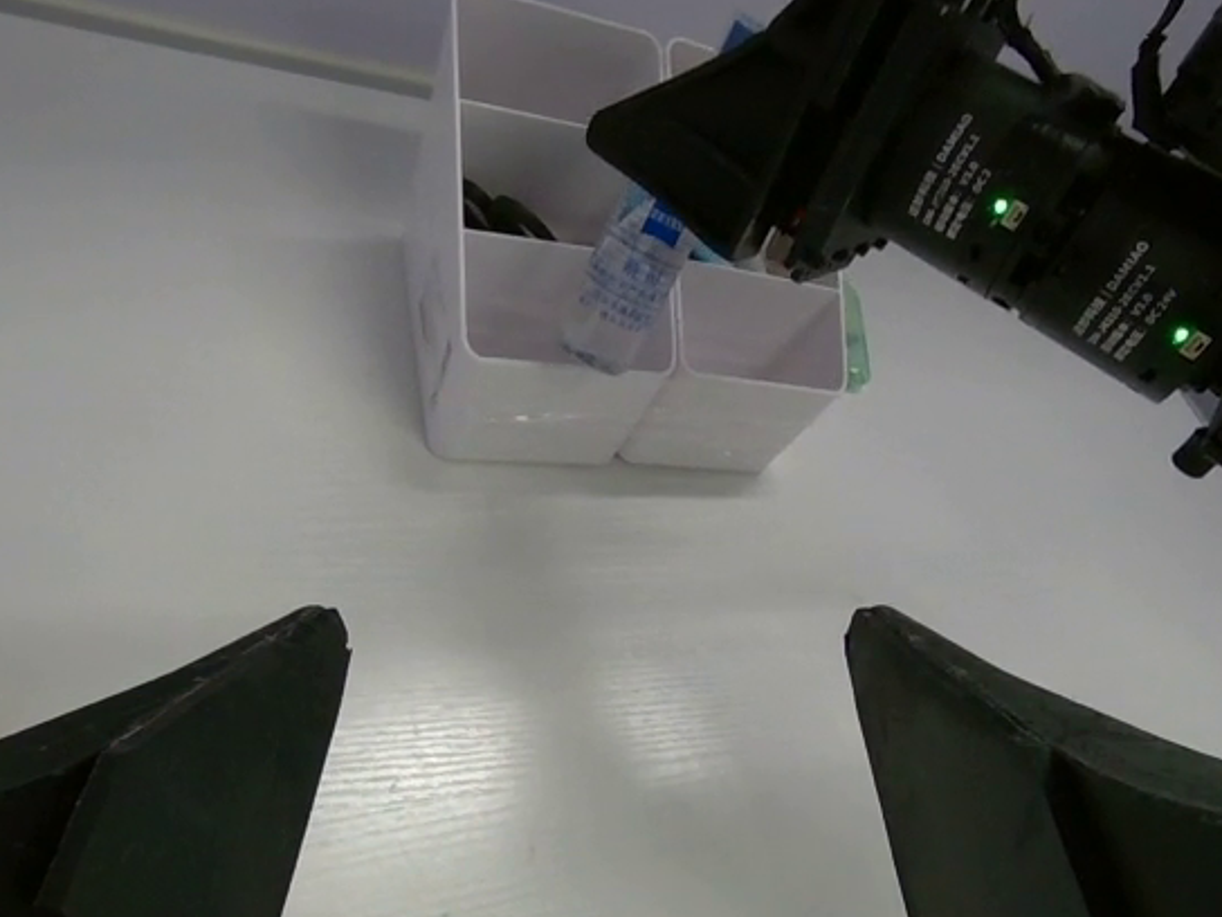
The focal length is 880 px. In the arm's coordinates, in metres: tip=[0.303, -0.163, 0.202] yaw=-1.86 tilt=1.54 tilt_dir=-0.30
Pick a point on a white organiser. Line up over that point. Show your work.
White organiser: pixel (740, 351)
Going straight down, the gripper lands at: (394, 897)
Gap right in the picture ≈ 0.119 m
Gap up in the picture ≈ 0.258 m
Picture right, in the arm's axes = (cos(yaw), sin(yaw)) = (cos(-1.86), sin(-1.86)) = (-0.285, -0.958)
Picture up, in the arm's axes = (-sin(yaw), cos(yaw)) = (0.958, -0.285)
Move = gap right × picture right + gap up × picture up = 0.119 × (-0.285, -0.958) + 0.258 × (0.958, -0.285) = (0.213, -0.188) m
New position = tip + move = (0.303, -0.163) + (0.213, -0.188) = (0.516, -0.351) m
Distance to move = √(0.213² + (-0.188)²) = 0.284 m
Lined up already (within 0.02 m)? 0.284 ≥ 0.02, so no
